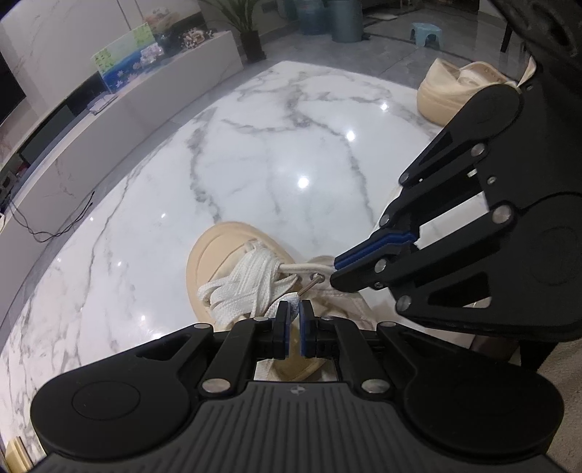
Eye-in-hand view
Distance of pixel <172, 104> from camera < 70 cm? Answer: no
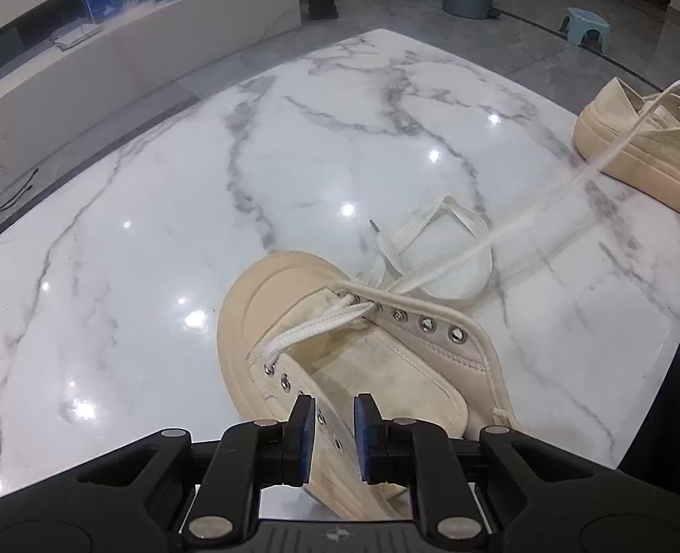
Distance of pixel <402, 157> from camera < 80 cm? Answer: yes
